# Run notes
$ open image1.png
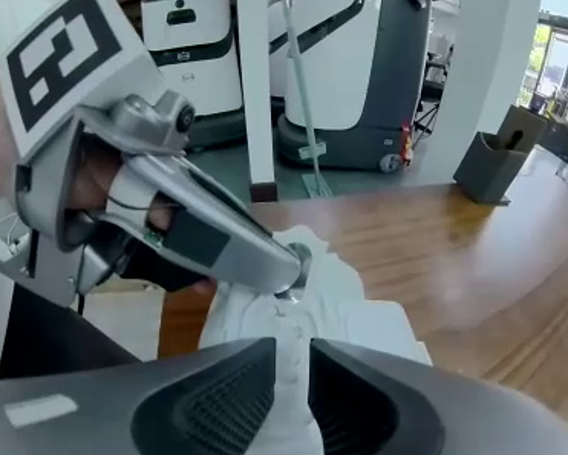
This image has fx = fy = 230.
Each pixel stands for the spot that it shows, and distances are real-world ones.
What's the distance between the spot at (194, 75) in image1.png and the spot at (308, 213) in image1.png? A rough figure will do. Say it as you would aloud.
One hundred thirty-three centimetres.
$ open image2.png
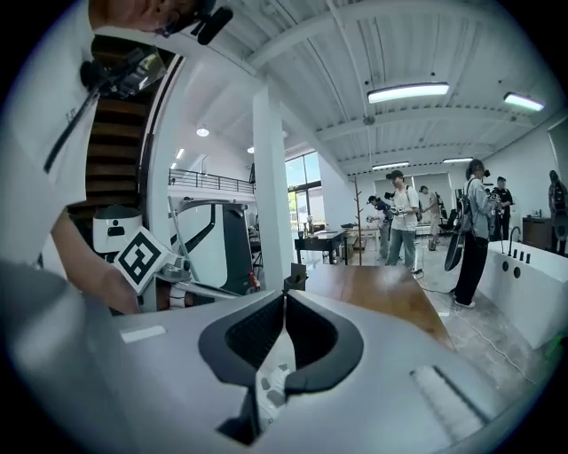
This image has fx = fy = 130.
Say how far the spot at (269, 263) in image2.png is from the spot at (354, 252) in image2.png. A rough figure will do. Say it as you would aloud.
Three hundred thirty-one centimetres.
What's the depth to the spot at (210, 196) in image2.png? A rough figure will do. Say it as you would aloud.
Five hundred sixty-four centimetres.
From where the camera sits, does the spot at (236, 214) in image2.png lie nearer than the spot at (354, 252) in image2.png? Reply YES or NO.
YES.
